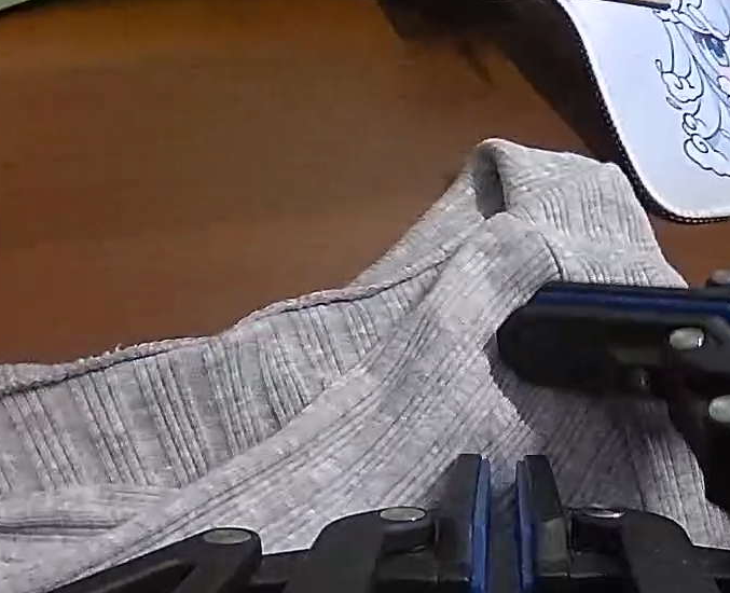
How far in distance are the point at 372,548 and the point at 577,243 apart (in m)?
0.13

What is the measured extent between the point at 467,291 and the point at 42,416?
9.8 cm

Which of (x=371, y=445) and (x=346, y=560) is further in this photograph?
(x=371, y=445)

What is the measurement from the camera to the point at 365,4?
12.12 inches

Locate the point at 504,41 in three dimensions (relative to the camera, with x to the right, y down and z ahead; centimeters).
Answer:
(5.5, -10.4, 31.4)

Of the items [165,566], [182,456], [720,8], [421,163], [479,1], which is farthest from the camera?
[720,8]

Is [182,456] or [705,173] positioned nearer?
[182,456]

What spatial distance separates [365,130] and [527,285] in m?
0.10

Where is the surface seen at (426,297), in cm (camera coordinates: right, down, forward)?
(1.4, 0.0, 18.8)

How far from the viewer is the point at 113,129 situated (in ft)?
0.75

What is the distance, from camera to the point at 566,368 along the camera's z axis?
6.44 inches

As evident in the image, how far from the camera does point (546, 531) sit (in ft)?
0.35

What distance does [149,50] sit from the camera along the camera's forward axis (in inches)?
10.09

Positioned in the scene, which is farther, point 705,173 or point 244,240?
point 705,173

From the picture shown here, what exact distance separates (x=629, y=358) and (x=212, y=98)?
15.7cm

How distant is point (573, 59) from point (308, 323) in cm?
19.1

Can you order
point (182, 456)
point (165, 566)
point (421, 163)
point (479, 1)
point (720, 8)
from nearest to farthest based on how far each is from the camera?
1. point (165, 566)
2. point (182, 456)
3. point (421, 163)
4. point (479, 1)
5. point (720, 8)

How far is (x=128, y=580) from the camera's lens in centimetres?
8.7

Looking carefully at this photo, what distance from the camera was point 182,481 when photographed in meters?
0.16

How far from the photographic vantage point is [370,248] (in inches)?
8.70

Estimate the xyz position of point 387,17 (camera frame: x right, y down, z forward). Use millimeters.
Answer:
(7, -109, 305)

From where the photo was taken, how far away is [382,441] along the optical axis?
0.16 m

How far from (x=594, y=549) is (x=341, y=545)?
0.03m
